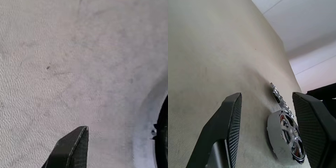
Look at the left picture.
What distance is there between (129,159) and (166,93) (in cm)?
4.5

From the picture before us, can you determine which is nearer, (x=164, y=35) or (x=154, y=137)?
(x=154, y=137)

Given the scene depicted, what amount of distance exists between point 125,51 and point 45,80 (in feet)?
0.170

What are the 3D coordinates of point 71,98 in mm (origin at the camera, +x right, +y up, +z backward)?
(-7, -8, -157)

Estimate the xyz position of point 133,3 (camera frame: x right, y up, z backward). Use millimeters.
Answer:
(32, 51, -178)

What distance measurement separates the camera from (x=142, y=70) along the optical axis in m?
0.170

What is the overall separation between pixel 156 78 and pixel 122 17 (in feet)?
0.142

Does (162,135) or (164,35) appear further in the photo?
(164,35)

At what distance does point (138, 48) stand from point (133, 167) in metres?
0.072

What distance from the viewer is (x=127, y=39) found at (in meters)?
0.172

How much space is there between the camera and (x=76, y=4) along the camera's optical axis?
0.168 meters

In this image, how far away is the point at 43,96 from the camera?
153 millimetres

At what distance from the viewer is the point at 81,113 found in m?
0.156

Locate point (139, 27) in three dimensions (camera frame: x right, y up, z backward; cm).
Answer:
(3.5, 3.6, -17.6)

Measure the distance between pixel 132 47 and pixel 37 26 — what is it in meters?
0.057

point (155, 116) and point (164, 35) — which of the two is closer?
point (155, 116)

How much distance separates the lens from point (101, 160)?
0.154m

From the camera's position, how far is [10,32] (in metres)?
0.155

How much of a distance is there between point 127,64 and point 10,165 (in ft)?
0.282

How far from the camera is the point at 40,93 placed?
15.3 centimetres

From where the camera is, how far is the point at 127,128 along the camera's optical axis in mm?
162
